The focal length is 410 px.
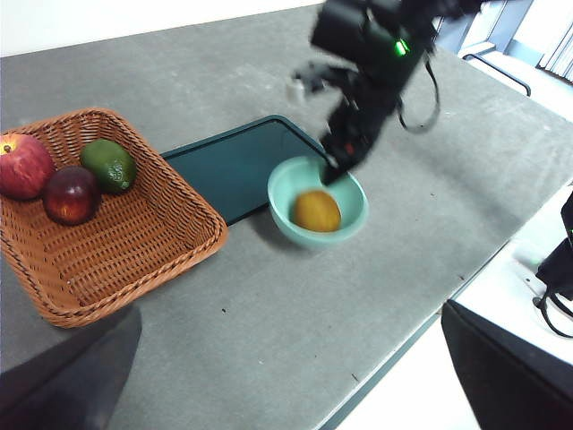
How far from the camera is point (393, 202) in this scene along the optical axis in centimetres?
63.1

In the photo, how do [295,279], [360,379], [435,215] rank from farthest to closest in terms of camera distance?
[435,215] → [295,279] → [360,379]

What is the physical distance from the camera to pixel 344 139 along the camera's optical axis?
0.477 m

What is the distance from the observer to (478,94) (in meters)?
0.933

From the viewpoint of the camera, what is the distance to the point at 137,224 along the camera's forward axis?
1.655ft

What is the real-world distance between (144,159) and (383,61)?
309mm

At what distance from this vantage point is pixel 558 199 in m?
0.715

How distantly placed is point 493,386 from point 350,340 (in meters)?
0.375

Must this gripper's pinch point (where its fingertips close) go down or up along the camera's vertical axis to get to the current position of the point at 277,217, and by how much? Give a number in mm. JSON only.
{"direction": "up", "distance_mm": 27}

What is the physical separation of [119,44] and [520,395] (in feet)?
2.963

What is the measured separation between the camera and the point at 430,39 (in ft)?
1.319

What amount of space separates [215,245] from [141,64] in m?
0.504

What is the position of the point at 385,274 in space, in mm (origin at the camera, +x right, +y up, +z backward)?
(120, -77, -529)

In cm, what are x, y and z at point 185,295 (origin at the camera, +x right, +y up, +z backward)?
(-12.1, -9.0, -45.8)

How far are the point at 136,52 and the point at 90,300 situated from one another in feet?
1.834

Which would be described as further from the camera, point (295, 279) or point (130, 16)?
point (130, 16)

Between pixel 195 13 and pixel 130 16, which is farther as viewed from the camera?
pixel 195 13

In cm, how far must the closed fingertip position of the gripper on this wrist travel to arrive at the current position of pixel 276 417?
31.2

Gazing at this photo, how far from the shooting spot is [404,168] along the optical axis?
2.277 feet

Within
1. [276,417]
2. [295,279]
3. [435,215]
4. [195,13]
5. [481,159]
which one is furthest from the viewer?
[195,13]

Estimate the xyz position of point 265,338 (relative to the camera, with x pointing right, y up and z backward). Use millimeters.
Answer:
(-30, -133, -440)

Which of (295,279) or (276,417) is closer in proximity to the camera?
(276,417)

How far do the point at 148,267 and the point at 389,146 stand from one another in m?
0.469

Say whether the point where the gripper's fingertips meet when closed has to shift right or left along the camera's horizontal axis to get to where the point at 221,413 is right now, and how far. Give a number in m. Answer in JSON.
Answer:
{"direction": "left", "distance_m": 0.068}

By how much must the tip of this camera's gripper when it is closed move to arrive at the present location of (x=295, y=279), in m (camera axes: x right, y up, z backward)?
(0.001, -0.050, -0.375)

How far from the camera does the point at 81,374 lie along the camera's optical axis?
0.307ft

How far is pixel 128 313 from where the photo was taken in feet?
0.375
